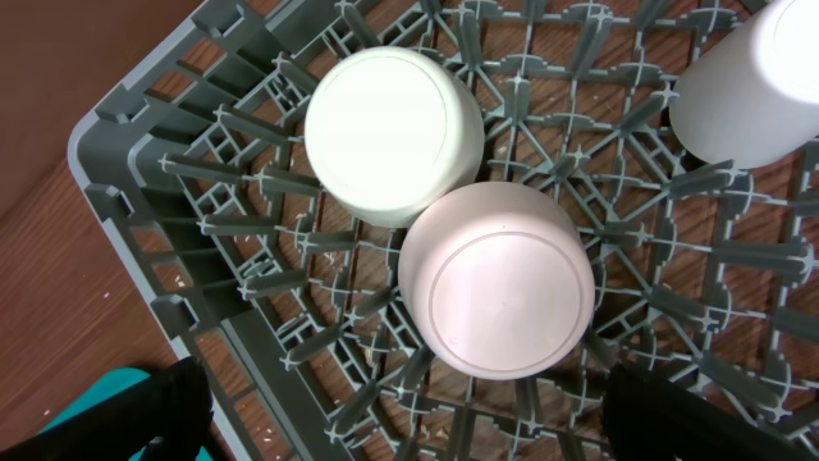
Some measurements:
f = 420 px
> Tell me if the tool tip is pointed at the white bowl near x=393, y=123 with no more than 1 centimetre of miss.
no
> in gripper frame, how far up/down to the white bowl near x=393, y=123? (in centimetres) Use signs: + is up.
2.7
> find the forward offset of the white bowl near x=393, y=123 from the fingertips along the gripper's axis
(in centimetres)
17.0
